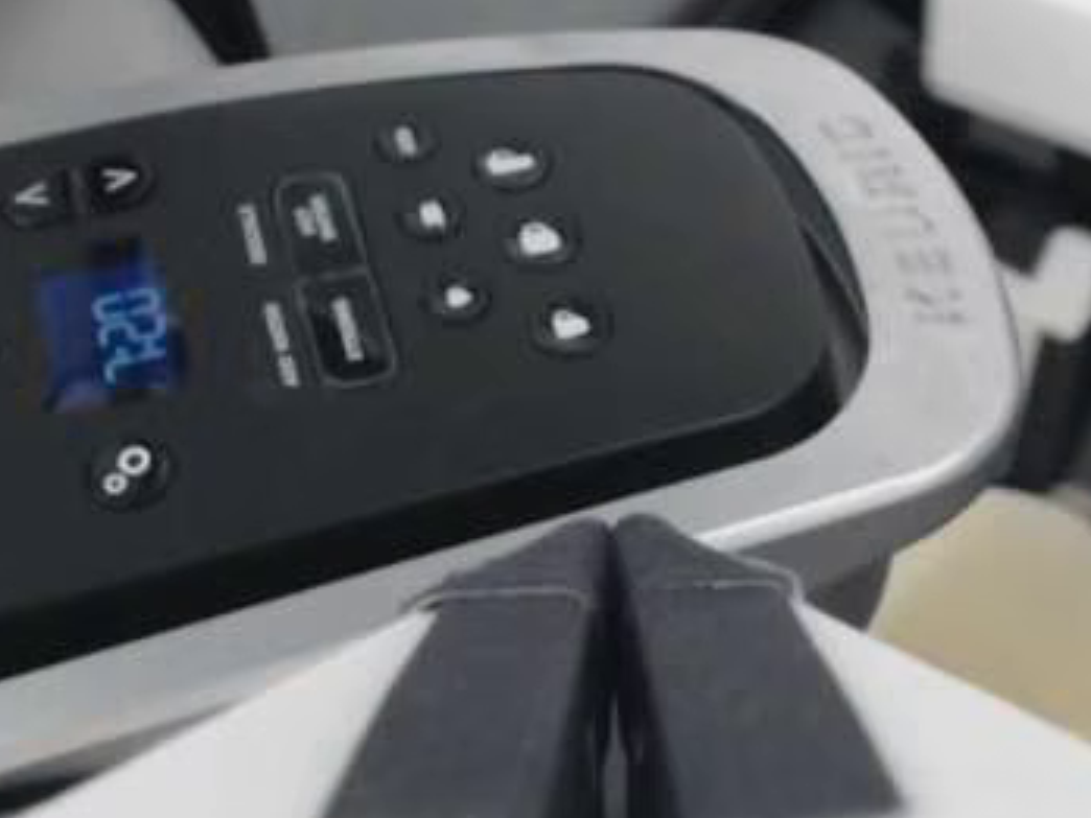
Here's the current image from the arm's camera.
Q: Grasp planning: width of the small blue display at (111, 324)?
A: Probably around 0.7 inches.
